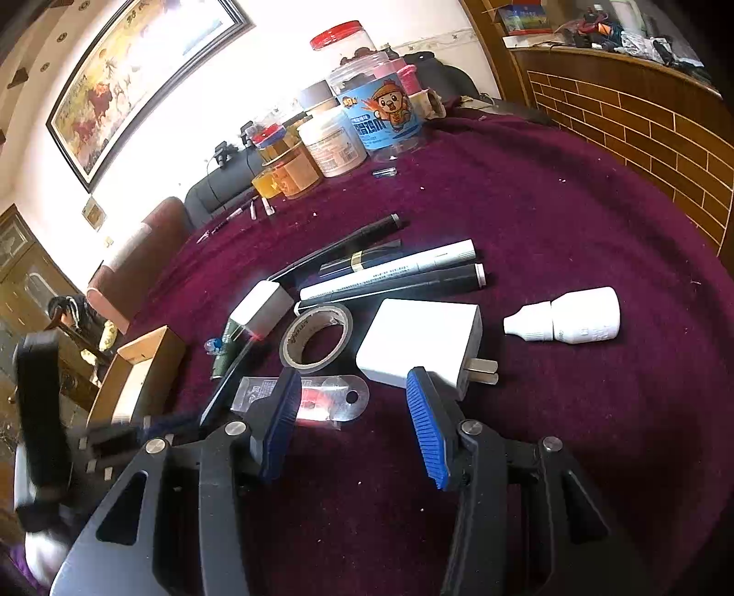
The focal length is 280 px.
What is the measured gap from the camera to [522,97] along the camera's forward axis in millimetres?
901

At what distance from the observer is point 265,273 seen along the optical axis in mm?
323

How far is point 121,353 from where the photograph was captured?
0.35 metres

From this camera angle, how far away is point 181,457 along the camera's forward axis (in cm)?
6.4

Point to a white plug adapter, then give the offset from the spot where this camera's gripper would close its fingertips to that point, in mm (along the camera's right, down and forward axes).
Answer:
[418,344], offset (31, -15, 5)

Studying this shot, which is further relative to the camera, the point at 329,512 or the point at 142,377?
the point at 142,377

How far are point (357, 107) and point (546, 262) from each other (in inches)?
12.80

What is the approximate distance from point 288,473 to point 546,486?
5.56 inches

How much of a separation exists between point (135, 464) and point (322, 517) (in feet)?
0.34

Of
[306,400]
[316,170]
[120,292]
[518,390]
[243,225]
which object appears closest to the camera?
[518,390]

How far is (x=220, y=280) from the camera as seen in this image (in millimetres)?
387

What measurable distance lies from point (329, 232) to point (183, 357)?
0.764ft

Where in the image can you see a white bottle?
(569,321)

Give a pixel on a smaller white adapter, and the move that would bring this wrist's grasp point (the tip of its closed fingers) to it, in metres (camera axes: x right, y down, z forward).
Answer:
(262, 307), offset (-0.079, -0.031, 0.104)

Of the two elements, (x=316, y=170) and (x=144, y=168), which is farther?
(x=144, y=168)

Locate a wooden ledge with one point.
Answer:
(642,115)

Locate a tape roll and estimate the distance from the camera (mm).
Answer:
(317, 339), 209 mm

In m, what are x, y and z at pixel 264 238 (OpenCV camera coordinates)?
(-0.135, -0.096, 0.409)

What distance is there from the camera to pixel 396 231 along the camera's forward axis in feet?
0.83

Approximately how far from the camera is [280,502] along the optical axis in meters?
0.13

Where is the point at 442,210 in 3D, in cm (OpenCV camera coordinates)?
(8.3, -8.5, 24.5)

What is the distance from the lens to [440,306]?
14.2cm

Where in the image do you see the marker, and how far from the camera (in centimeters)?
(223, 357), 23.3 centimeters
